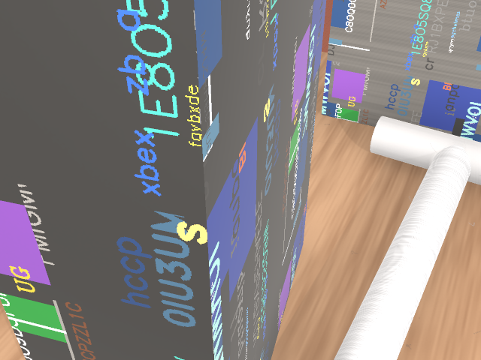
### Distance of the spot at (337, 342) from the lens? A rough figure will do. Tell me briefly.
Maybe 28 cm.

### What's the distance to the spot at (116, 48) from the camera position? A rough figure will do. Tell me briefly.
The camera is 9 cm from the spot at (116, 48).

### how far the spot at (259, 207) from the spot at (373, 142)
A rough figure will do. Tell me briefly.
roughly 24 cm

